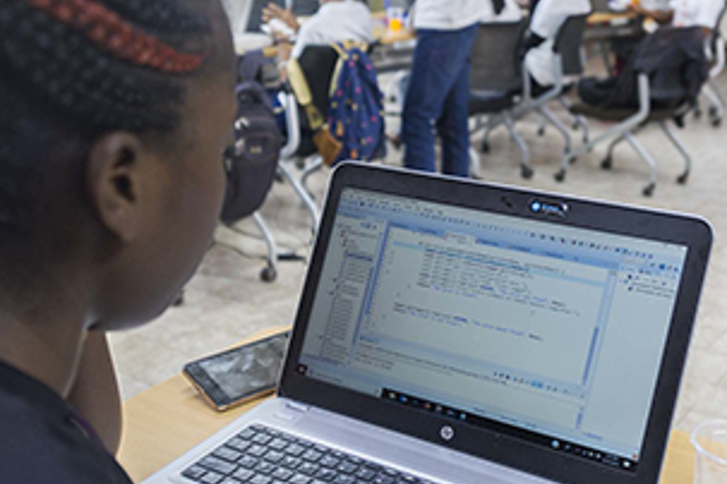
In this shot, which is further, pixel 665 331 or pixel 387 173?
pixel 387 173

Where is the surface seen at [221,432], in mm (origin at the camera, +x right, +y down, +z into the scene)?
(-146, 198, 933)

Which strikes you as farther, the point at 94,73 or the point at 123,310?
the point at 123,310

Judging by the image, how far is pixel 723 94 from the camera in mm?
7944

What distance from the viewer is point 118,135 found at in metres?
0.51

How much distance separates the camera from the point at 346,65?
3.43 m

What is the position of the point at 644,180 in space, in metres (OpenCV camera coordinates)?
(1.53, -0.33, 4.90)

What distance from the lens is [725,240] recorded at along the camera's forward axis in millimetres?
3959

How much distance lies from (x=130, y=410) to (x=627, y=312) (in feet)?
1.82

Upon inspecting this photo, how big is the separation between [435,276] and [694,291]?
252 millimetres

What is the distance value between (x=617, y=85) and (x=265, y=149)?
2382mm

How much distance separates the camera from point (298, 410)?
3.19 ft

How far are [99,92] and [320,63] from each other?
3034 mm

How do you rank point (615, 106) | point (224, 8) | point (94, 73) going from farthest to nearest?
point (615, 106), point (224, 8), point (94, 73)

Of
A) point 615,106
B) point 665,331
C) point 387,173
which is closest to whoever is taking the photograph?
point 665,331

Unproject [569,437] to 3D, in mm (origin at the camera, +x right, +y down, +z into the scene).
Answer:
(194, 184, 836)

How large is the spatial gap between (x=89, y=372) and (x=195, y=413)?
20cm

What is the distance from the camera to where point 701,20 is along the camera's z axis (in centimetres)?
575

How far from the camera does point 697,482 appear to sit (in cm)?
81

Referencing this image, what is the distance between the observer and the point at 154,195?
1.80 ft

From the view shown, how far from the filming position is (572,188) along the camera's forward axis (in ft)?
15.8

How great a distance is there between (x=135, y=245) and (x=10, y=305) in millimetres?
80

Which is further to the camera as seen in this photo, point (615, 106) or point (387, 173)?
point (615, 106)
